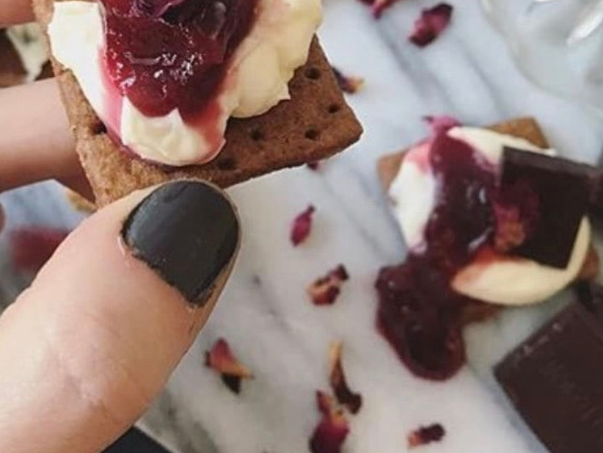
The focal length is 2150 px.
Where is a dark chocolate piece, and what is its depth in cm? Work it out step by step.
Pixel: (549, 202)
Endpoints: (537, 152), (562, 267)
Span in pixels = √((562 - 537)² + (267 - 152)²) = 118 px
Actual span ≈ 2.2 cm
Distance from the camera = focal length · actual span / span in pixels = 2150 · 2.2 / 118 = 40.1 cm
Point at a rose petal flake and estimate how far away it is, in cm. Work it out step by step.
Pixel: (341, 380)
Endpoints: (331, 345), (353, 415)
Span in pixels = √((353 - 331)² + (415 - 345)²) = 73 px
Actual span ≈ 1.4 cm
Distance from the camera = focal length · actual span / span in pixels = 2150 · 1.4 / 73 = 41.2 cm
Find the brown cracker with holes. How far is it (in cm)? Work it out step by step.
Pixel: (246, 139)
Endpoints: (61, 89), (361, 129)
Span in pixels = √((361 - 61)² + (129 - 89)²) = 303 px
Actual span ≈ 4.7 cm
Distance from the camera = focal length · actual span / span in pixels = 2150 · 4.7 / 303 = 33.3 cm
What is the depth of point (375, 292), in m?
0.415
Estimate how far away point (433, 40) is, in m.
0.430
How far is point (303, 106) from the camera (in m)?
0.340
